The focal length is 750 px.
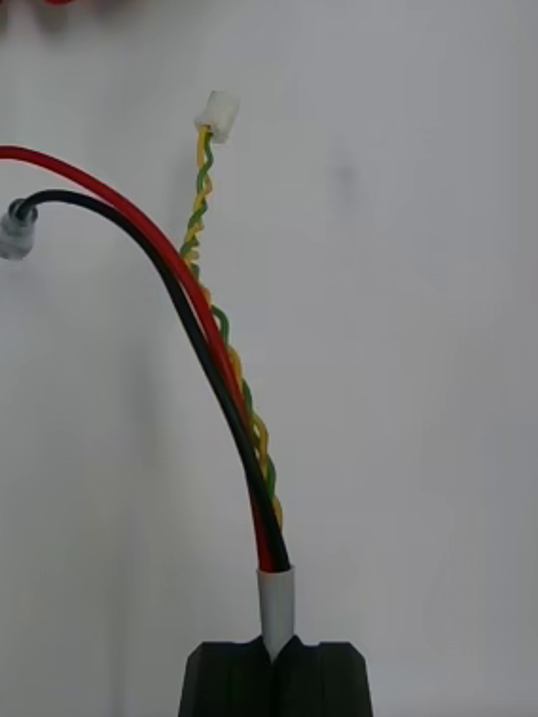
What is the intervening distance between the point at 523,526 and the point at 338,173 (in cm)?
10.2

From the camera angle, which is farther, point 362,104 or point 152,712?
point 152,712

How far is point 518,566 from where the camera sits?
19.7 centimetres

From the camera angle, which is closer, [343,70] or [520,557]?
[343,70]

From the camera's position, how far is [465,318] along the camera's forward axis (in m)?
0.18

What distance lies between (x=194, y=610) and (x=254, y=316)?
7.9 centimetres

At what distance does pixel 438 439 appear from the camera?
18.5cm

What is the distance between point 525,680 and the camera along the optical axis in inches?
8.16

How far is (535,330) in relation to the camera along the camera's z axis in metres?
0.18

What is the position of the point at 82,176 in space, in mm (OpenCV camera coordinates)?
(-41, -40, 162)

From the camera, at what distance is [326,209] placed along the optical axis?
0.17 meters

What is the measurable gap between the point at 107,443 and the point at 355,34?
0.360 ft

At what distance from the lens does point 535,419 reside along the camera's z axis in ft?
0.60

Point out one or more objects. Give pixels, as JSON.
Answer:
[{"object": "cable", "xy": [211, 341]}]

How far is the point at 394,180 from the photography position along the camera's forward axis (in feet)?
0.54

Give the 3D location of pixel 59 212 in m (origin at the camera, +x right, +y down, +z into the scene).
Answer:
(-0.046, -0.032, 0.164)

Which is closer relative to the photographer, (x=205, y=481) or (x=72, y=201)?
(x=72, y=201)

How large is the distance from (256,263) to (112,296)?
1.32 inches
